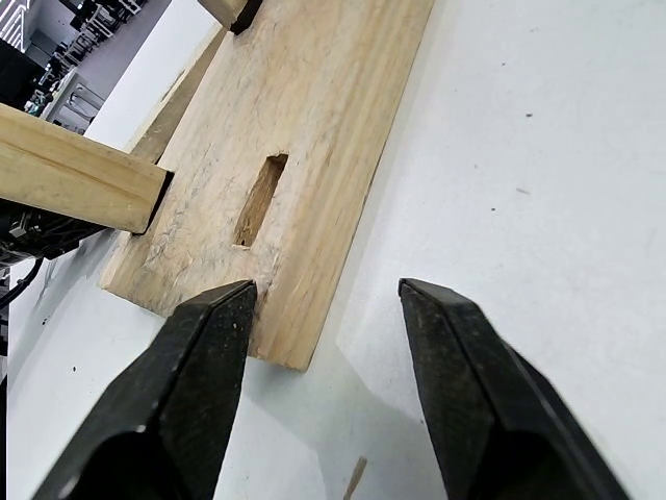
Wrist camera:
| closer to camera (the surface at (57, 151) vs the surface at (516, 161)) | the surface at (516, 161) |
| direct distance the surface at (305, 381)–the surface at (233, 118) | 13.0 cm |
| depth at the surface at (305, 381) | 10.8 cm |
| measured depth of the surface at (233, 118) | 15.8 cm |
| the surface at (433, 235) observed depth | 10.1 cm |
| direct distance the surface at (133, 193)–the surface at (57, 151) | 3.6 cm |
| the surface at (187, 222) camera distance | 14.7 cm |
